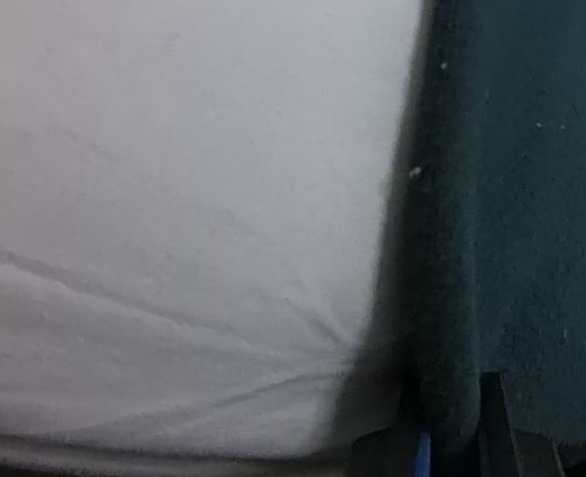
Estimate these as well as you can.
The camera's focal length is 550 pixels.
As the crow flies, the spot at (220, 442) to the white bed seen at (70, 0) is 80 mm.
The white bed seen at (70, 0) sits 81 mm from the camera.
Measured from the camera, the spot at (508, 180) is 140 mm away.
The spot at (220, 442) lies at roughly 95 mm from the camera.
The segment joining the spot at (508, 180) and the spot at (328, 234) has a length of 60 mm.
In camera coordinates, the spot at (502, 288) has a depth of 134 mm.
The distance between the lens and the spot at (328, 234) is 111 mm.
